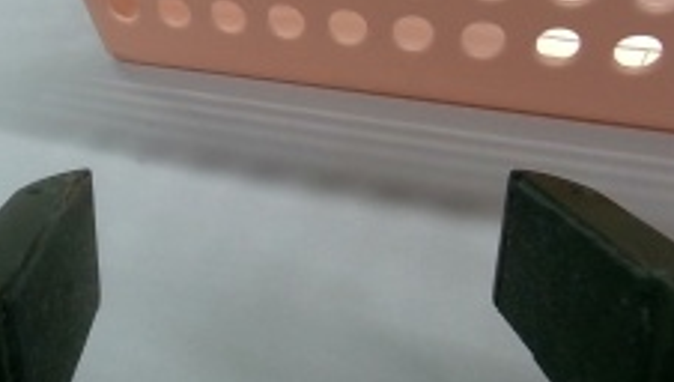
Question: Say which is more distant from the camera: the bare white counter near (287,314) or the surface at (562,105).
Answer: That's the surface at (562,105).

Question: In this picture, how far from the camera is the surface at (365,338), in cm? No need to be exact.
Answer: Roughly 13 centimetres from the viewpoint.

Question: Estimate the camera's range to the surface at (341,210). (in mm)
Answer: 148 millimetres, roughly.

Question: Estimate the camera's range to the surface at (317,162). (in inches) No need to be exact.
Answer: The surface at (317,162) sits about 6 inches away.

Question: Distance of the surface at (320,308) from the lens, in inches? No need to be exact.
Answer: I'd estimate 5 inches.

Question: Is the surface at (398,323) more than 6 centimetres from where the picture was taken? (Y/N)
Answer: Y

